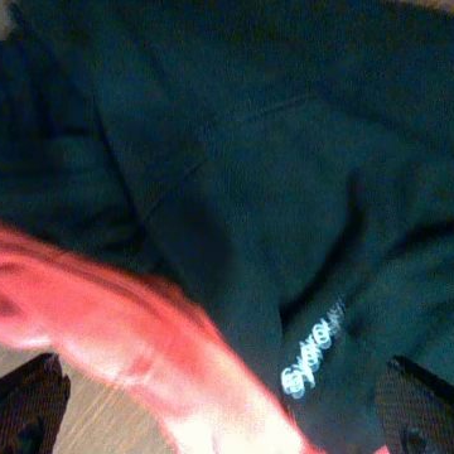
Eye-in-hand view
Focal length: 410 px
**Imagine wiping the image blank with a sideways stroke beginning at the left border. Does the red garment seen at x=43, y=298 vanish ahead of the centre point?**
Yes.

**When the black fabric seen at x=313, y=157 is dragged toward the photo's centre, which side of it trails, right or left?**
Right.

**Would the part of the red garment seen at x=43, y=298 be in the half of this photo touching the neighbouring image if the neighbour went on the left?**
Yes.

